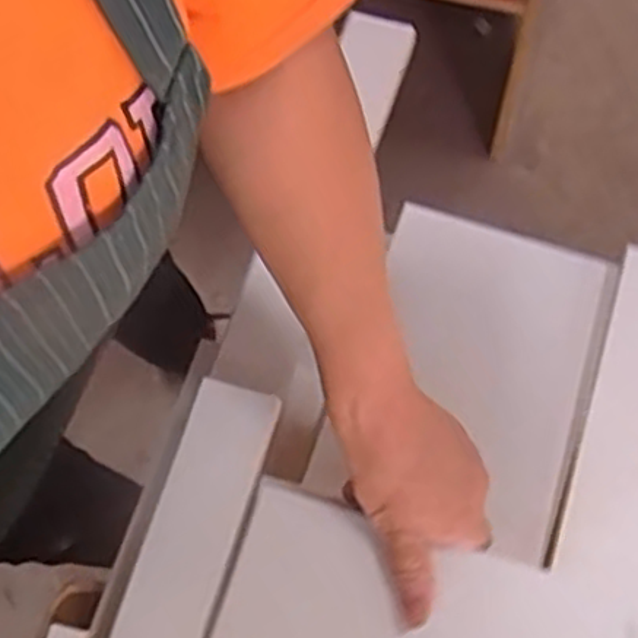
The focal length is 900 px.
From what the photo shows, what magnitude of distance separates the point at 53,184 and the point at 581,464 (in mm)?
400

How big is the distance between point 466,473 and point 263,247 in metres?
0.165

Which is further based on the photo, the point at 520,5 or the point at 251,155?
the point at 520,5

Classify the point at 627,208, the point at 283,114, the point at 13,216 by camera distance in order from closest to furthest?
the point at 13,216 → the point at 283,114 → the point at 627,208

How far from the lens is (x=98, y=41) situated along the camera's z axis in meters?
0.274

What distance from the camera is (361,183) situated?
0.444 metres

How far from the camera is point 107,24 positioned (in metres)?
0.274

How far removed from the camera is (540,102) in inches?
55.99

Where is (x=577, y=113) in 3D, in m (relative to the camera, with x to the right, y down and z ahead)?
(0.409, -0.326, 1.420)

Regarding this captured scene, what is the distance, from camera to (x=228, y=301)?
4.360 ft

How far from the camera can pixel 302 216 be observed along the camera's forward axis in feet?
1.448

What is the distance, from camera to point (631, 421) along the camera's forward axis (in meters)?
0.563

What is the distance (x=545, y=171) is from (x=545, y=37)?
21.7 centimetres

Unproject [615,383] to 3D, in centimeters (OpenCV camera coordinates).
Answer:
(19.4, 4.2, 57.7)

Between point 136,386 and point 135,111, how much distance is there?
40.48 inches

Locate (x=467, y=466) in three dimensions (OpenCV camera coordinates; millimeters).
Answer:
(82, 81, 488)

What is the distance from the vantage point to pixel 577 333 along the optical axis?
1.957 ft

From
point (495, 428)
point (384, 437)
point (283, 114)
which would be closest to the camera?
point (283, 114)

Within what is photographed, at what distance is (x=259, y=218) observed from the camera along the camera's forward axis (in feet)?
1.464

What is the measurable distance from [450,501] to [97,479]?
23.90 inches

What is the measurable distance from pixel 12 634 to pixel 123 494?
32.8cm

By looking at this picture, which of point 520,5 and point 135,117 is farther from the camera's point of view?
point 520,5

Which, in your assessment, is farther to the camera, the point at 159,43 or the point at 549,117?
the point at 549,117
